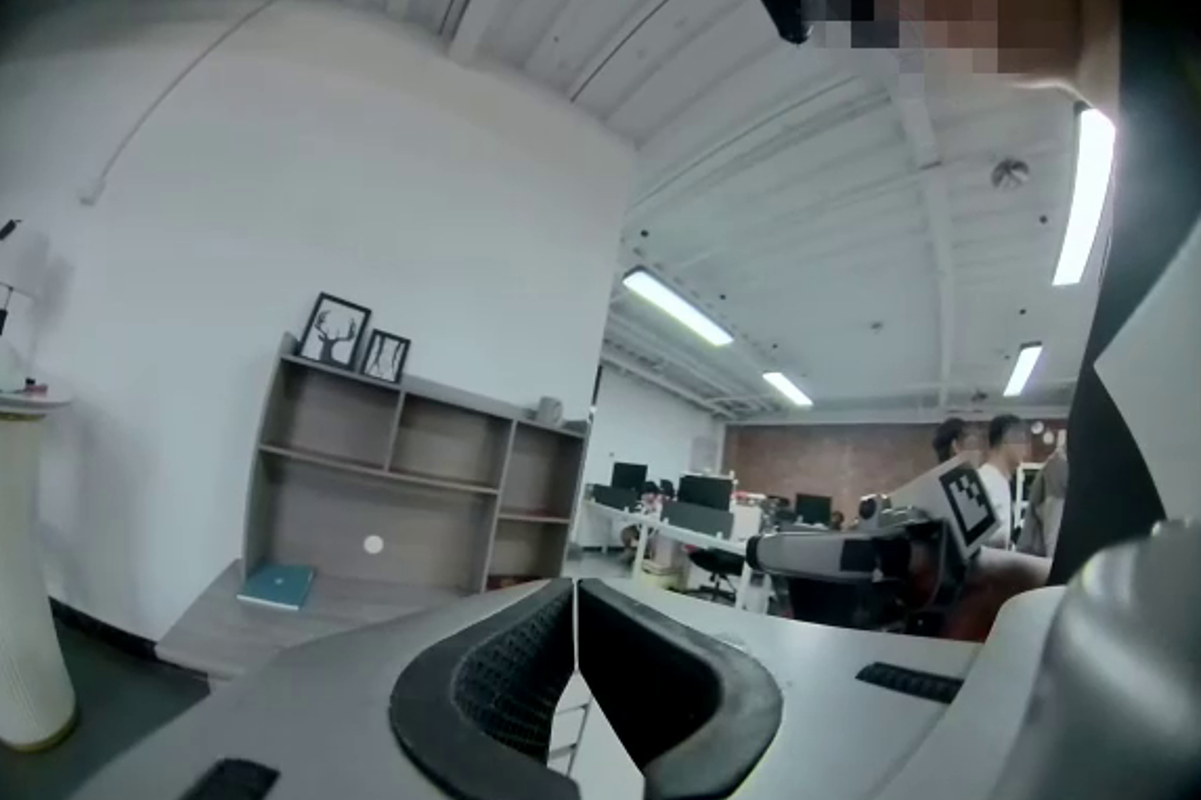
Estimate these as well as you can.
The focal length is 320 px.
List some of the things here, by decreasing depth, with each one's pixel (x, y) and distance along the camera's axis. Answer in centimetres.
black computer monitor: [625, 476]; 387.6 cm
black computer monitor: [810, 509]; 387.2 cm
black office chair: [722, 566]; 284.6 cm
white desk: [753, 595]; 279.7 cm
black computer monitor: [715, 493]; 276.8 cm
grey wooden shelf: [411, 495]; 84.7 cm
black picture frame: [380, 363]; 78.6 cm
black picture frame: [315, 346]; 67.8 cm

